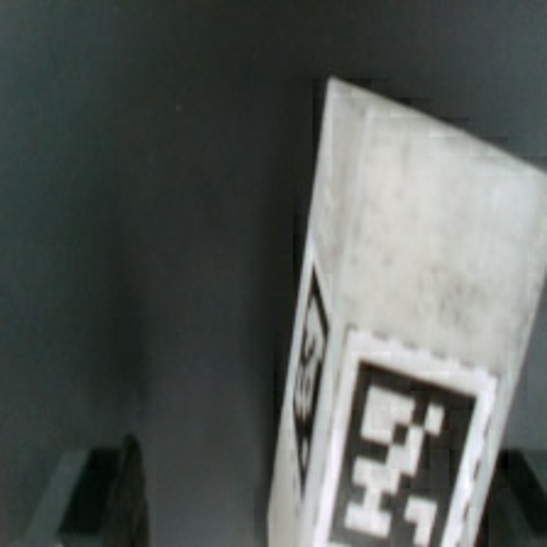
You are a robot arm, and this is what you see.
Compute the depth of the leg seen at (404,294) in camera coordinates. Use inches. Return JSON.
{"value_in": 2.4}
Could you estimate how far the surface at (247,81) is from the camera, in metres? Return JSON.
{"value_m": 0.079}
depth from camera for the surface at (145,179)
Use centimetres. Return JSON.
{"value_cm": 8.2}
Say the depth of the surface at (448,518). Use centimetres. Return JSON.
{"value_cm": 6.8}
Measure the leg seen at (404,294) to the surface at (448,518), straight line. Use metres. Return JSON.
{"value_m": 0.026}
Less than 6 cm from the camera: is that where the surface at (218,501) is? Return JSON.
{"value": false}
